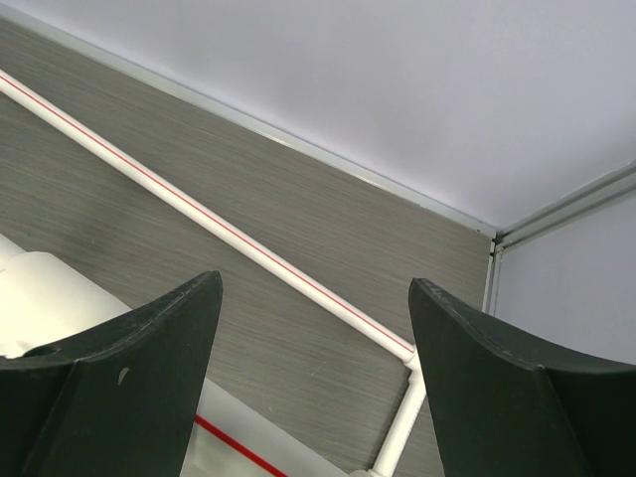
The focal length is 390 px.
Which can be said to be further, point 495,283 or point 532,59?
point 495,283

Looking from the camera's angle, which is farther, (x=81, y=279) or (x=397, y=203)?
(x=397, y=203)

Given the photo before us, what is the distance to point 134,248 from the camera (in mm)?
519

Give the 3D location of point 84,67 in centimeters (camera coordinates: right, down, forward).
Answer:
(-36.2, -26.4, 59.3)

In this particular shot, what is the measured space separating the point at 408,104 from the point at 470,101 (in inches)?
3.20

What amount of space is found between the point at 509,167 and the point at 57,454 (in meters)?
0.640

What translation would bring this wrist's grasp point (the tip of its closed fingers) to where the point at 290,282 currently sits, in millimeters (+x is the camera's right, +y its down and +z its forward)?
(-38, 45, 397)

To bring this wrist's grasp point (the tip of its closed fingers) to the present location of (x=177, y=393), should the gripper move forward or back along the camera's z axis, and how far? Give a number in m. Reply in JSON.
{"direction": "back", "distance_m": 0.041}

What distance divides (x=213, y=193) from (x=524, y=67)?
17.21 inches

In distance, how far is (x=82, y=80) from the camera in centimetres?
58.4

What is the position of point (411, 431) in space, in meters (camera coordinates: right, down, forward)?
(0.128, 0.267, 0.534)

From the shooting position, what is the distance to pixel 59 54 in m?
0.589

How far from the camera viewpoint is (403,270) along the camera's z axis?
0.624 meters

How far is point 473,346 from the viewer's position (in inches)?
3.42

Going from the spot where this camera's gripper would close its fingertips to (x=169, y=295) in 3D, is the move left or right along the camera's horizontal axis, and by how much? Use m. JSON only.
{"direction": "left", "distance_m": 0.042}

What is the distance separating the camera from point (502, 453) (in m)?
0.075

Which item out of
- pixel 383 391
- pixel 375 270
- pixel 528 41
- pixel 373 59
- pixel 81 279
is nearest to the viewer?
pixel 81 279

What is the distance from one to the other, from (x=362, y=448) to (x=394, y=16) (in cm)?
53.6

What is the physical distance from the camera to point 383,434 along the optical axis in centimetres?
52.5

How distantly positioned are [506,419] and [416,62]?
49.0 cm

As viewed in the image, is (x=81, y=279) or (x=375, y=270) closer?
(x=81, y=279)

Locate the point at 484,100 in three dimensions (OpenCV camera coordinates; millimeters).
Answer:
(214, -178, 502)

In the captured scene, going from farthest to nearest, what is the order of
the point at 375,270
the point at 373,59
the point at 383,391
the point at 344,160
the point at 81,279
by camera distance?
1. the point at 344,160
2. the point at 375,270
3. the point at 383,391
4. the point at 373,59
5. the point at 81,279

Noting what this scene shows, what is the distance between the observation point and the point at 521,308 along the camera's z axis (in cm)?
61.9

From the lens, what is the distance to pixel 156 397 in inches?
3.73

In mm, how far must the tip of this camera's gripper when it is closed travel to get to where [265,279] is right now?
414

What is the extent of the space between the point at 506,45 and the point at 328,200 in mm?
319
